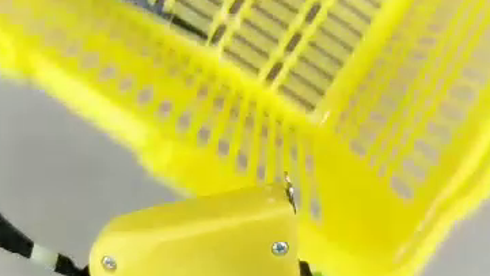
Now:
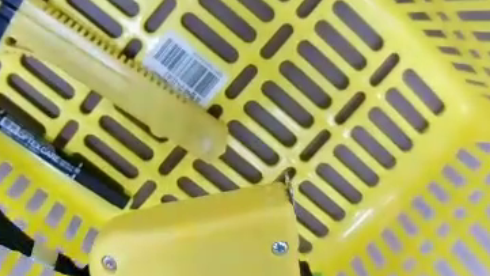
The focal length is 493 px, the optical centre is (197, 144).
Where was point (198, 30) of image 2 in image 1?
out of view
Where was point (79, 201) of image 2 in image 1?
[173, 44]
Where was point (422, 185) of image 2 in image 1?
out of view
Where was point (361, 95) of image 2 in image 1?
out of view
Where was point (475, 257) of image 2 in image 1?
[450, 7]
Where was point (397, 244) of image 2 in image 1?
[402, 32]
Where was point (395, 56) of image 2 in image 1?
out of view
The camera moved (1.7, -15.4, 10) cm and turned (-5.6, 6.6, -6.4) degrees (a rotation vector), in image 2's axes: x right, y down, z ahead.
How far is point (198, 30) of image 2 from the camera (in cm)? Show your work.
Match in image 1: out of view, so can't triangulate
Depth ≈ 24.3 cm
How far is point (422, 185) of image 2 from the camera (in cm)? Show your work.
Match in image 1: out of view, so can't triangulate
Depth ≈ 25.6 cm
